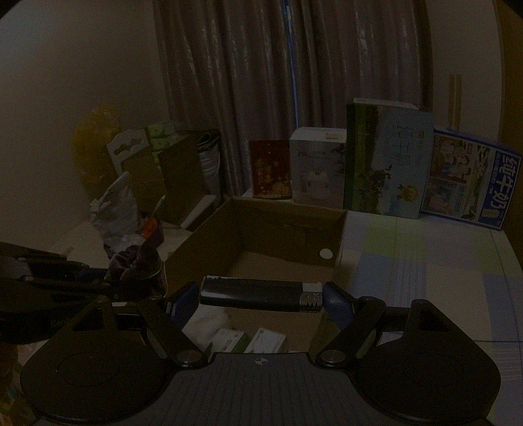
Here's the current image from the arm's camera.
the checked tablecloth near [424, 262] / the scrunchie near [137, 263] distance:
50.1 cm
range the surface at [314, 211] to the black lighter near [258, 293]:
27.6 cm
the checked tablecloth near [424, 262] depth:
41.8 cm
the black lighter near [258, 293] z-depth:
13.7 cm
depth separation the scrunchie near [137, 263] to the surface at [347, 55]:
88.0 cm
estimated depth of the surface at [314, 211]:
39.0 cm
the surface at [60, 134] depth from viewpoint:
103.5 cm
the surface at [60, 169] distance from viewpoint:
110.5 cm
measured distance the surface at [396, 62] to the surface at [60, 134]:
201.5 cm
